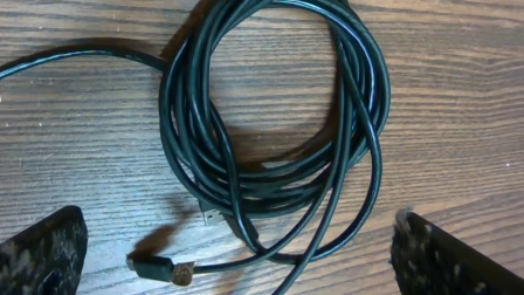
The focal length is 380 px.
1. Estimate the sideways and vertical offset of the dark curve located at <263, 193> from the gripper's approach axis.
Right: 1.0cm / down: 4.9cm.
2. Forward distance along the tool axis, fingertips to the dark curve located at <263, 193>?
Approx. 7.0cm.
